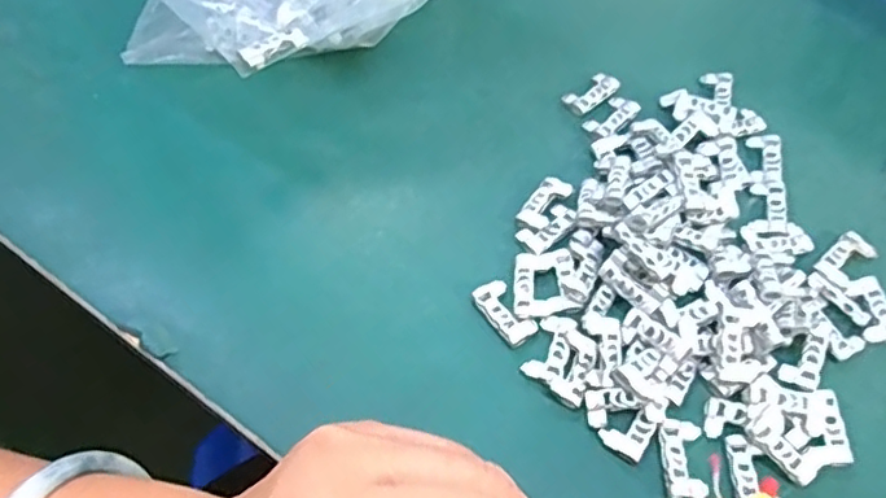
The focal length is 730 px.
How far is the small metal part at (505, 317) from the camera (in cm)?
31.8
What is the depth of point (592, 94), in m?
0.38
